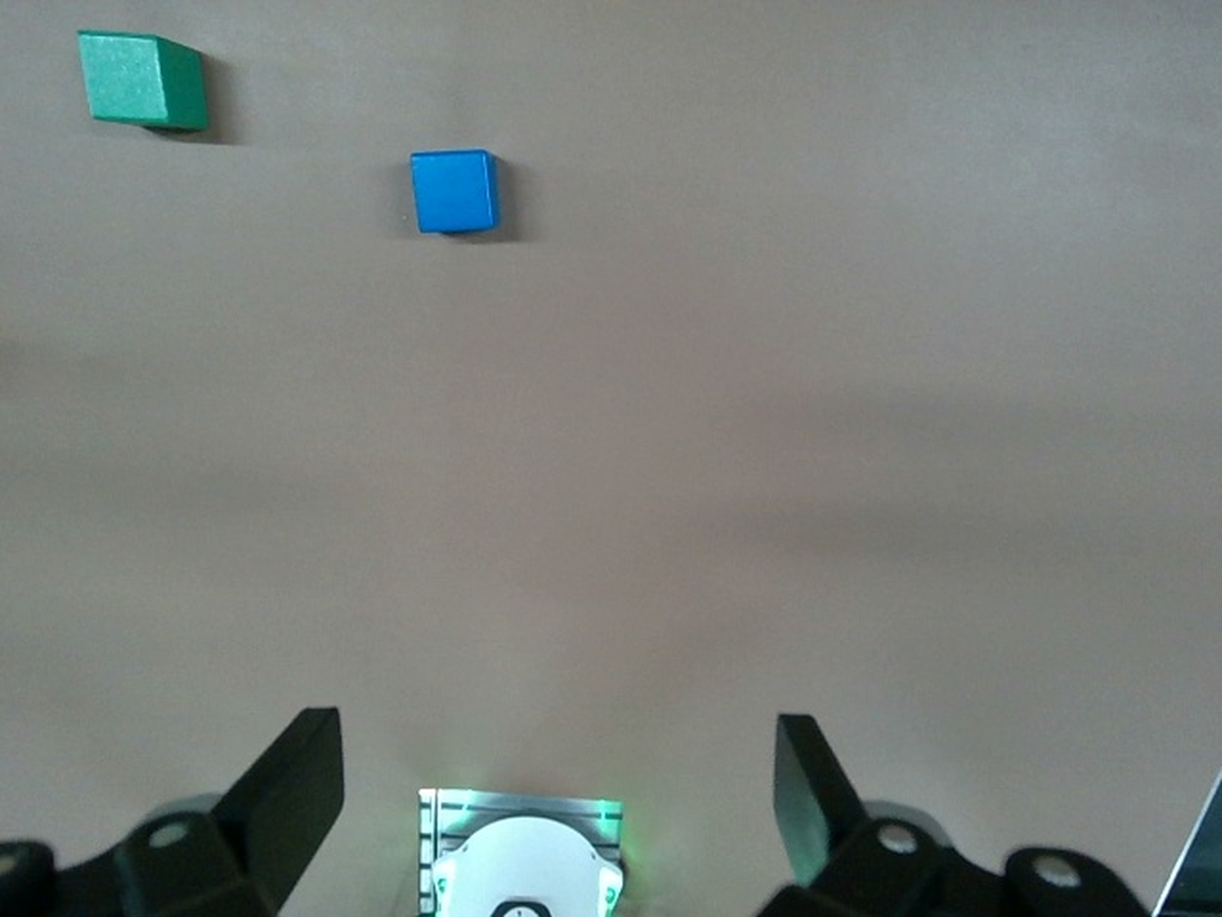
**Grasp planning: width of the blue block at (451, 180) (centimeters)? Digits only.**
5.4

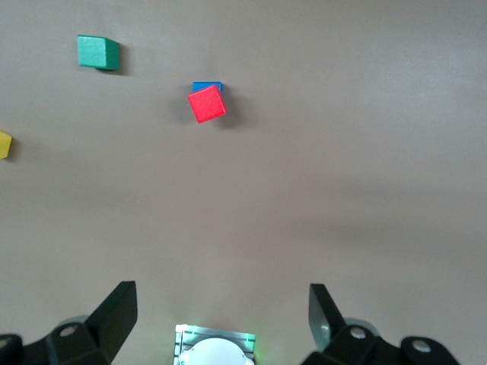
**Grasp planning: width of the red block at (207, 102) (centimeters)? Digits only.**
5.1

